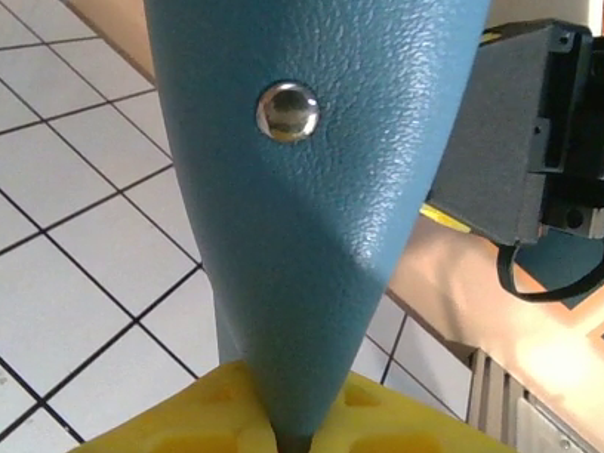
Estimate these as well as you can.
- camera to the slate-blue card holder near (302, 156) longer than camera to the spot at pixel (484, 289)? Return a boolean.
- false
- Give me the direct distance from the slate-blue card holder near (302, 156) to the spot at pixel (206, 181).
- They're about 0.5in apart.
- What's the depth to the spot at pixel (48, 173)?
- Its depth is about 19.1in.
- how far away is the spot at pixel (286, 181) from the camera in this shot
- Somewhere near 2.5in.
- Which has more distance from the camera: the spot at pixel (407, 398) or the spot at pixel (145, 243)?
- The farther one is the spot at pixel (145, 243).
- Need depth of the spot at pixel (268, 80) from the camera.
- Somewhere near 2.4in.
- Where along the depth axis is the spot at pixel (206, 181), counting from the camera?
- Looks like 2.7in.
